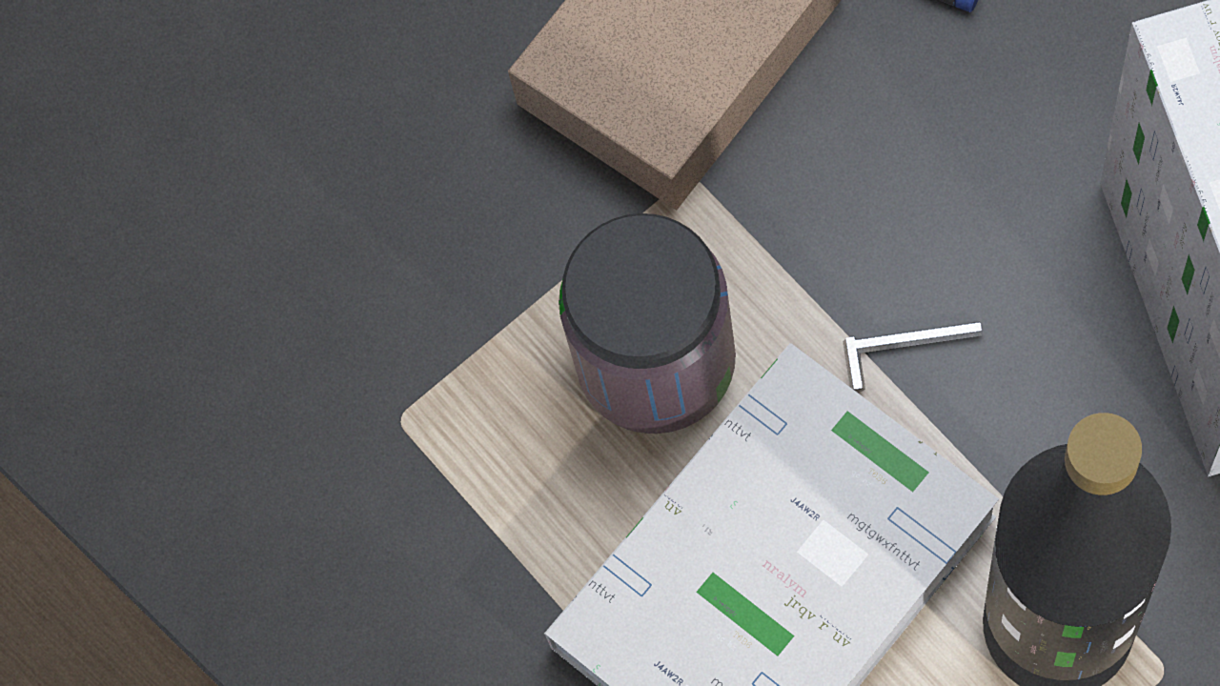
Q1. How far away from the viewer does the bottle at (1075, 558) sit in feet? Return JSON.
A1. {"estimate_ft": 4.1}

Q2. Calculate the distance from the bottle at (1075, 558) to the hex key at (899, 341). I need it in feet. Return JSON.
A2. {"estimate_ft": 0.9}

Q3. At what distance from the camera does point (97, 528) appear in feet? Return JSON.
A3. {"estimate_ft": 5.0}

